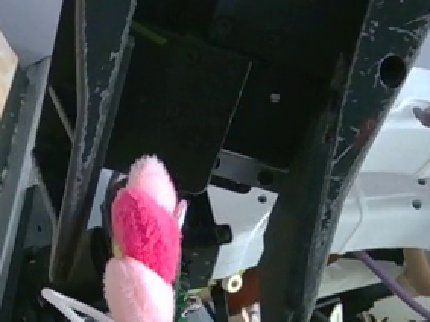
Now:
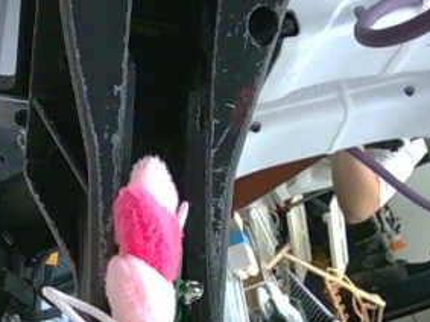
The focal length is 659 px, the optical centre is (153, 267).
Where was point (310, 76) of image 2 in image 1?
hidden
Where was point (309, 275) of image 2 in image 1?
out of view
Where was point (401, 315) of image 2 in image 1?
out of view
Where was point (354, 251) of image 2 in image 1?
out of view
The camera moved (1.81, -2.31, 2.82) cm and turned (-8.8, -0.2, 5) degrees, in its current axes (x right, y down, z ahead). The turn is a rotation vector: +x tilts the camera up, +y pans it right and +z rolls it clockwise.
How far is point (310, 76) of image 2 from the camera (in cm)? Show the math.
Same point in image 1: hidden, so can't triangulate
Depth: about 34.0 cm
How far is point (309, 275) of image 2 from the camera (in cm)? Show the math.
Same point in image 1: out of view, so can't triangulate
Depth: about 359.6 cm
